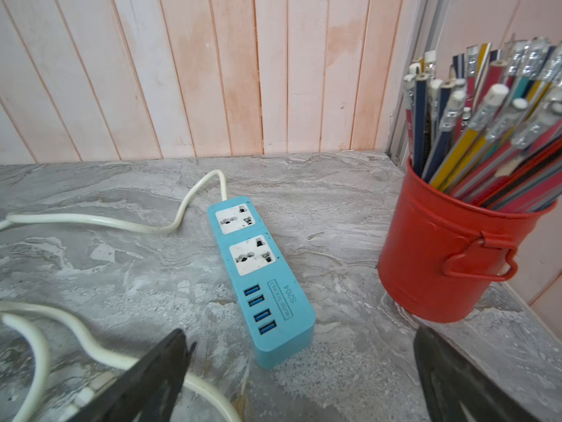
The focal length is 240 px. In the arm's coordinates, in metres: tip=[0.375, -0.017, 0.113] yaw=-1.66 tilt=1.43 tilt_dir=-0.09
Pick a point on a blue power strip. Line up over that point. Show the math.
Blue power strip: pixel (279, 314)
Going straight down, the gripper lands: below the image
Error right in the image ≈ -0.021 m
Error up in the image ≈ 0.056 m
Image right, in the arm's axes = (cos(yaw), sin(yaw)) = (cos(-1.66), sin(-1.66)) = (-0.089, -0.996)
Image up, in the arm's axes = (-sin(yaw), cos(yaw)) = (0.996, -0.089)
Move = error right · image right + error up · image up = -0.021 · (-0.089, -0.996) + 0.056 · (0.996, -0.089) = (0.058, 0.016) m
Goal = tip + move = (0.375, -0.017) + (0.058, 0.016) = (0.433, -0.001) m
Distance to move = √(0.058² + 0.016²) = 0.060 m
Already lined up (within 0.02 m)? 0.060 ≥ 0.02, so no
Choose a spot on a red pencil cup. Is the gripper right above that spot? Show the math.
Red pencil cup: pixel (450, 245)
Going straight down, the gripper lands: below the image
Error right in the image ≈ 0.103 m
Error up in the image ≈ 0.075 m
Image right, in the arm's axes = (cos(yaw), sin(yaw)) = (cos(-1.66), sin(-1.66)) = (-0.089, -0.996)
Image up, in the arm's axes = (-sin(yaw), cos(yaw)) = (0.996, -0.089)
Move = error right · image right + error up · image up = 0.103 · (-0.089, -0.996) + 0.075 · (0.996, -0.089) = (0.066, -0.109) m
Goal = tip + move = (0.375, -0.017) + (0.066, -0.109) = (0.441, -0.126) m
Distance to move = √(0.066² + (-0.109)²) = 0.127 m
Lined up (within 0.02 m)? 0.127 ≥ 0.02, so no
